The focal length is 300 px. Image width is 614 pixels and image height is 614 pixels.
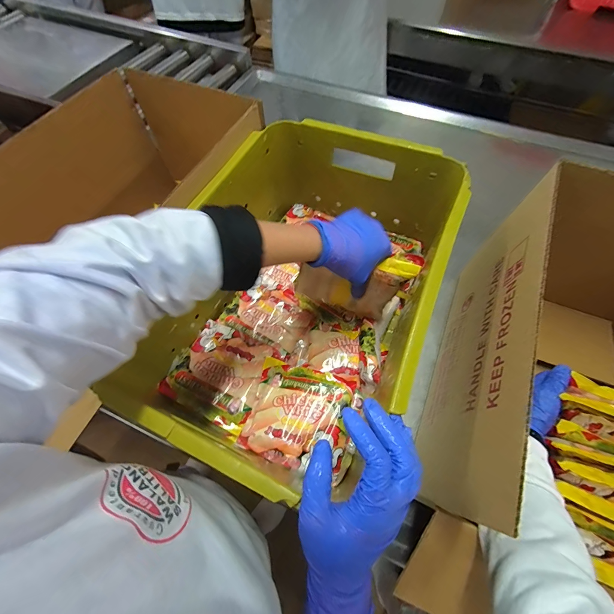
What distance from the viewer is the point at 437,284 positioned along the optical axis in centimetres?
33.7

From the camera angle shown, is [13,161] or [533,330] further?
[13,161]

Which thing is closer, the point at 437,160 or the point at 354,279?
the point at 354,279

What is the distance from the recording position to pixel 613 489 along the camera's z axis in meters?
0.35

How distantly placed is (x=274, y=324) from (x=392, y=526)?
0.37 m

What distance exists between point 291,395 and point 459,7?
84.60 inches

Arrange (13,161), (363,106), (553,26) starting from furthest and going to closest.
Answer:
(553,26) > (363,106) > (13,161)

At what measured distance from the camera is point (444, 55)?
4.336 feet

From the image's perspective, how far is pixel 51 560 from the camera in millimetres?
138

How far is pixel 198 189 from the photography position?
0.43 m

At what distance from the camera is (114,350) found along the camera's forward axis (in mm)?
231

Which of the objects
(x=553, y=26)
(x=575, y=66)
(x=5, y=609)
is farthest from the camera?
(x=553, y=26)

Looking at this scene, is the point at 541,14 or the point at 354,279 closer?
the point at 354,279

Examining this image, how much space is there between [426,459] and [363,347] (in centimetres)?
18.5

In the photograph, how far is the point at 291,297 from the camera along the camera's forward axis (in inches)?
22.36

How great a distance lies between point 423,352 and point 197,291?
44.8cm

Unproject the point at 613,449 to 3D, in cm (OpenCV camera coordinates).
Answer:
(39.0, 18.1, 37.6)

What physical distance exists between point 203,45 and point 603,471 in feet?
5.28

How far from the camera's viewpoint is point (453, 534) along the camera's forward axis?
1.123ft

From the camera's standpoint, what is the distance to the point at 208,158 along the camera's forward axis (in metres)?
0.42

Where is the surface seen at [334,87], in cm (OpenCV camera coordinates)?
(9.6, -76.6, 103.1)

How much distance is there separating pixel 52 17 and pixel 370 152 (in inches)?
63.07

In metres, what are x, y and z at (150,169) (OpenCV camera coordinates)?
(-0.369, -0.324, 0.697)
